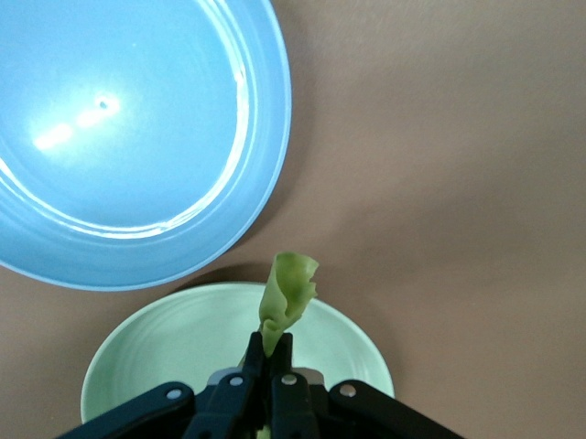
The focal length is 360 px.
How far does the camera sit from the spot at pixel <152, 224>?
In this image, the depth of the spot at pixel <152, 224> is roughly 204mm.
Give an estimate of the distance between the spot at pixel <25, 142> and the spot at pixel <505, 315>.
The 3D distance between the spot at pixel <25, 142> and the spot at pixel <505, 315> comes to 316mm.
From this vantage point, how far off is the spot at pixel <458, 315>?
From where the picture was taken, the spot at pixel <458, 315> is about 241mm away.
distance camera the spot at pixel <218, 311>
The range from the camera to the spot at pixel <218, 311> is 217mm.
Determine the distance from the spot at pixel <458, 315> to the spot at pixel <469, 390>.
The 3D distance between the spot at pixel <458, 315> and the spot at pixel <469, 390> comes to 67mm.
What distance is the spot at pixel <25, 142> from the camera at?
The z-distance from the camera to the spot at pixel <25, 142> is 192mm.
